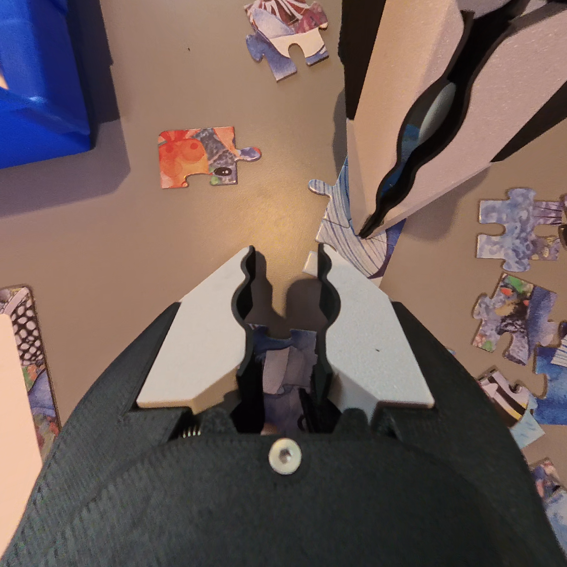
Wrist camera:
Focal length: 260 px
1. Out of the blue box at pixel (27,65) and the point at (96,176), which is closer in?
The blue box at pixel (27,65).
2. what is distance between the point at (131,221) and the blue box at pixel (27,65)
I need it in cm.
7.6 centimetres.
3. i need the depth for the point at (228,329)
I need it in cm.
8.3 centimetres.
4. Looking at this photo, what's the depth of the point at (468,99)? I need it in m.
0.085 metres.
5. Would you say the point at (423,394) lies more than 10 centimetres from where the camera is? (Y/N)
N.
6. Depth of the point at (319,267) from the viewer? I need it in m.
0.127 metres.
